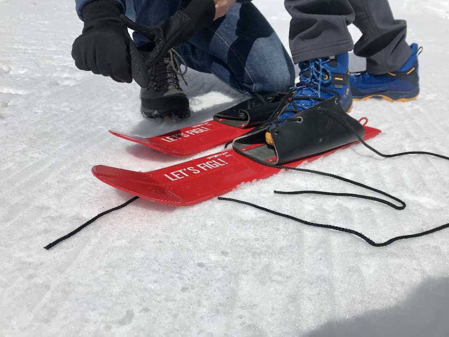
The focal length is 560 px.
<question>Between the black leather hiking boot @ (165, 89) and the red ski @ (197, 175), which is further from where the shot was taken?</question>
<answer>The black leather hiking boot</answer>
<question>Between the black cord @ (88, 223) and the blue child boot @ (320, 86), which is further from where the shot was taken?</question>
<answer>The blue child boot</answer>
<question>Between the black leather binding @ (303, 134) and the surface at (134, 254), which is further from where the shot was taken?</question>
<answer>The black leather binding @ (303, 134)</answer>
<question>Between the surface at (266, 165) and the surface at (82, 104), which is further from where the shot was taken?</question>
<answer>The surface at (82, 104)</answer>
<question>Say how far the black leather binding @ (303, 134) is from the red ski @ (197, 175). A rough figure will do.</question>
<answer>About 0.21 metres</answer>
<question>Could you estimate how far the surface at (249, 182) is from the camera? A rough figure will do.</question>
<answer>About 0.96 metres</answer>
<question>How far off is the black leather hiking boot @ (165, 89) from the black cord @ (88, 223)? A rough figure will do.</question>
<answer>About 0.47 metres</answer>
